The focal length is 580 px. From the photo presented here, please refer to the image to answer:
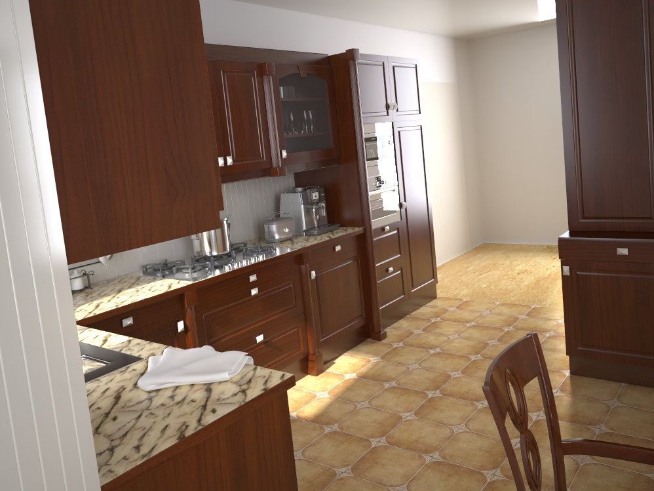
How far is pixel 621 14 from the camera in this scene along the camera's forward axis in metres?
2.87

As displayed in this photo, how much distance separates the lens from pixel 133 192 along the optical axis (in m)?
1.23

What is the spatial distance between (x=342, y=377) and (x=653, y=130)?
220cm

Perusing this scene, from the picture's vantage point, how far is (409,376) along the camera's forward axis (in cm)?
352

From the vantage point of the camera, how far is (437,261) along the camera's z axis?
6.23 meters

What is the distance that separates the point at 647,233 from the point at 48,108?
115 inches

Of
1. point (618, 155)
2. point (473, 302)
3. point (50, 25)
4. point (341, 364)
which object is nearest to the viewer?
point (50, 25)

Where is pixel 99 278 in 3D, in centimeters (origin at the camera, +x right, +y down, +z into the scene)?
(-123, 18, 315)

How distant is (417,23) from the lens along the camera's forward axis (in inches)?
210

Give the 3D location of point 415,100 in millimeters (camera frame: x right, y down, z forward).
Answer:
(723, -1176, 4635)

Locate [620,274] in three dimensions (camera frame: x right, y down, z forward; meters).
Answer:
(1.51, 0.15, 3.01)

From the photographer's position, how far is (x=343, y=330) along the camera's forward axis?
394cm

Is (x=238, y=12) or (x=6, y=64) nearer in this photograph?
(x=6, y=64)

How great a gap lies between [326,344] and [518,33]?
456cm

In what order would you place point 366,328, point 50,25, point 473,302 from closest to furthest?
point 50,25 → point 366,328 → point 473,302

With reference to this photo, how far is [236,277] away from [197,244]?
1.11 feet

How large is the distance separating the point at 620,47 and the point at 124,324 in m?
2.79

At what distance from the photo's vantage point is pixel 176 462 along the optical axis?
52.5 inches

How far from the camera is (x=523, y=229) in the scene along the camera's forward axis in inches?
271

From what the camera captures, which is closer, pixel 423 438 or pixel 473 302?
pixel 423 438

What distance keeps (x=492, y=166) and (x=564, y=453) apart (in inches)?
232

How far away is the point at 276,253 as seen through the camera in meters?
3.42

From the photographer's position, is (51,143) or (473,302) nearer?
(51,143)
